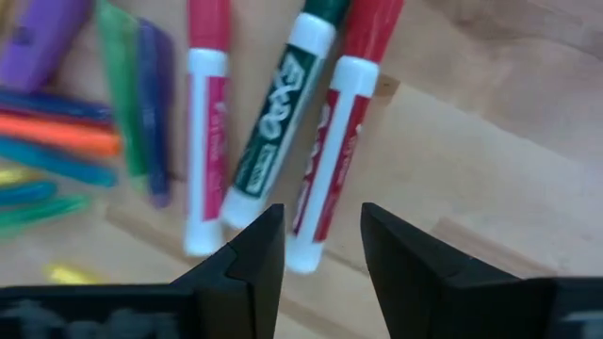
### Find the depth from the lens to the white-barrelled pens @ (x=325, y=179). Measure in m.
I'd estimate 0.134 metres.

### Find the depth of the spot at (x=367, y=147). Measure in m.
I'd estimate 0.141 metres.

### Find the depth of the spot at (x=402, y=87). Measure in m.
I'd estimate 0.132 metres.

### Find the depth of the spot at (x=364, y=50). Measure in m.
I'd estimate 0.119 metres.

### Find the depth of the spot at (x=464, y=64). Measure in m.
I'd estimate 0.126 metres.

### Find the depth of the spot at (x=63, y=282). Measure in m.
I'd estimate 0.184 metres.

